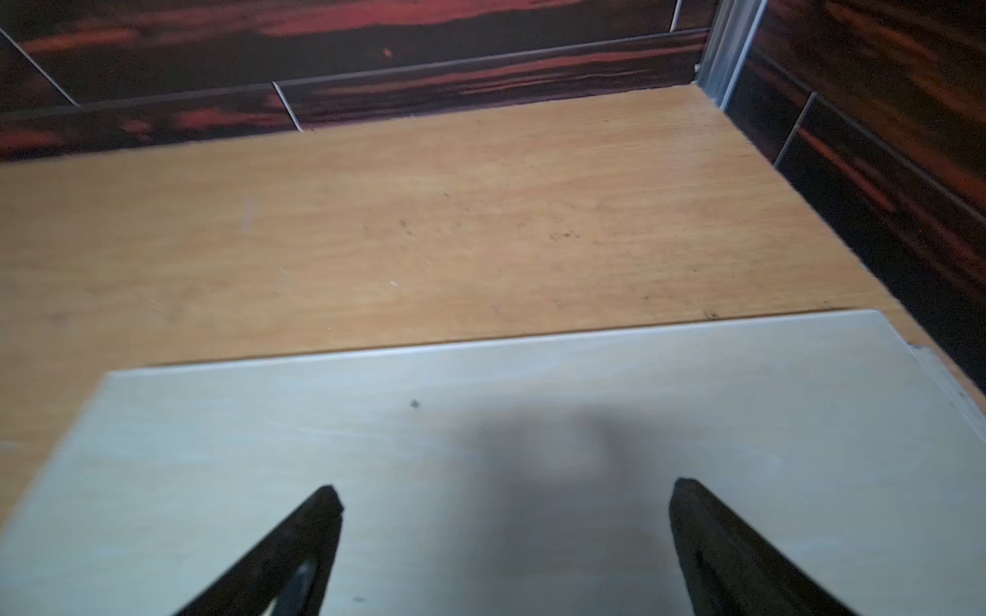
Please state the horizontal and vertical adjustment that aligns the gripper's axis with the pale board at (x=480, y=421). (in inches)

0.5 inches left / 1.8 inches down

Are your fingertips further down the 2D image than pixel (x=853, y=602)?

no

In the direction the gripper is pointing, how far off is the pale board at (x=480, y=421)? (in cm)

7.8 centimeters

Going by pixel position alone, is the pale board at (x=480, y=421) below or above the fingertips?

above

